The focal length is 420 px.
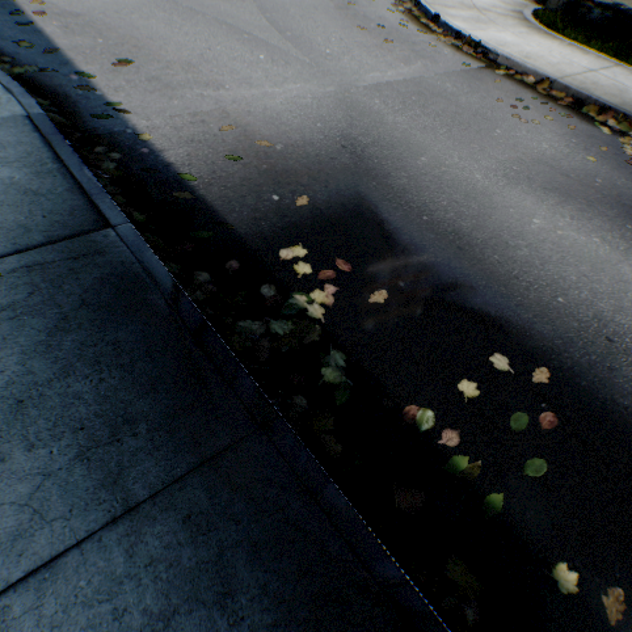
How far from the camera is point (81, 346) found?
7.77 feet

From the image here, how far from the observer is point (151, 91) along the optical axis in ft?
16.1

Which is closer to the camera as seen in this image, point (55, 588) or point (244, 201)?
point (55, 588)

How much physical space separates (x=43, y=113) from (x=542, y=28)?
35.0 feet

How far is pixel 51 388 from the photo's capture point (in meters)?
2.19

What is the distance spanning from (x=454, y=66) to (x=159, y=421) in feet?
25.7

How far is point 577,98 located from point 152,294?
7790 millimetres

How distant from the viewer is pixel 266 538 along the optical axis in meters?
1.87

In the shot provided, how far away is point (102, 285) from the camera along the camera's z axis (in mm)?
2675

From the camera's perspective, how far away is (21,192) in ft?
10.3

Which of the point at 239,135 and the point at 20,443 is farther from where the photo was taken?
the point at 239,135

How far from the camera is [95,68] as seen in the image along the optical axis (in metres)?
5.04

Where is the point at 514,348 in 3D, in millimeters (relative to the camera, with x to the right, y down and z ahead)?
(1506, 243, 3121)

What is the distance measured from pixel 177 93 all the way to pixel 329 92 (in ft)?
6.52

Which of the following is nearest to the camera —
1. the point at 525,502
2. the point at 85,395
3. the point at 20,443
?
the point at 20,443

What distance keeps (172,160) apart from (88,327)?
2217mm

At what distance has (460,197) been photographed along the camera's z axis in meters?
4.44

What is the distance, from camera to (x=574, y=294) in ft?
12.0

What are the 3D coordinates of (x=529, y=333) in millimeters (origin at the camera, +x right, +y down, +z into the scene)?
(1681, 140, 3244)

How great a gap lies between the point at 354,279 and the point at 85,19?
5.85 metres

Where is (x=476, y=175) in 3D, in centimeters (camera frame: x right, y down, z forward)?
(187, -164, 482)

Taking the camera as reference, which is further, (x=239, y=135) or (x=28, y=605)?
(x=239, y=135)

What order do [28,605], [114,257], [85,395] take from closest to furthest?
[28,605]
[85,395]
[114,257]
